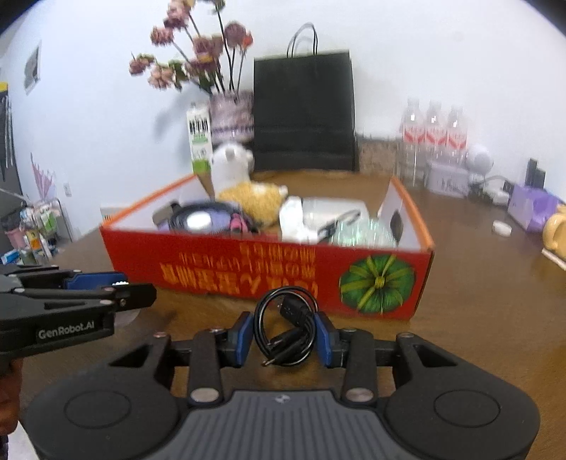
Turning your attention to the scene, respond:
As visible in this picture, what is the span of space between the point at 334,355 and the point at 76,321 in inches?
4.53

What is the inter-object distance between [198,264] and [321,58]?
568mm

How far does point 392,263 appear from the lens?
7.04 inches

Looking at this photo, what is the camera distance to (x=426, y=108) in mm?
547

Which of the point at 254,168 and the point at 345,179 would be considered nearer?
the point at 345,179

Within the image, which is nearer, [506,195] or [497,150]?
[506,195]

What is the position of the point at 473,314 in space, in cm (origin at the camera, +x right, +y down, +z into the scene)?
(18.4, 5.7, 20.2)

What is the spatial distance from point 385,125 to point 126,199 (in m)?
1.120

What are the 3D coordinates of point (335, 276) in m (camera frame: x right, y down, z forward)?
(0.039, 0.016, 0.197)

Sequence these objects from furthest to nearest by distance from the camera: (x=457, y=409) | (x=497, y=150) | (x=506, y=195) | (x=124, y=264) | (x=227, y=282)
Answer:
(x=497, y=150) → (x=506, y=195) → (x=124, y=264) → (x=227, y=282) → (x=457, y=409)

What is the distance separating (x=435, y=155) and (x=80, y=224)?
1847 millimetres

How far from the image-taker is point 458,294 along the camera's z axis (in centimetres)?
23.0

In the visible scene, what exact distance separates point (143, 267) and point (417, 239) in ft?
0.872

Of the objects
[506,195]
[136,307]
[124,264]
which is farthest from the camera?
[506,195]

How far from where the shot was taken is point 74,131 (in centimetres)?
96.8

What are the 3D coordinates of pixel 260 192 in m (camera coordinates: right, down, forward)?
(-0.033, -0.089, 0.364)

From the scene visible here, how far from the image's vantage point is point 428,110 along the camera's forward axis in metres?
0.546

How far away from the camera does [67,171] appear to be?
1130 mm

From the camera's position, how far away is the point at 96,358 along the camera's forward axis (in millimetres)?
177

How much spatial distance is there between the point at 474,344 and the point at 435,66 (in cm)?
69.9

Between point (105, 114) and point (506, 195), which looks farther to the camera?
point (105, 114)

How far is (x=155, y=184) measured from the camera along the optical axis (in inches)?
38.12

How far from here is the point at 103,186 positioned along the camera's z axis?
1081 mm
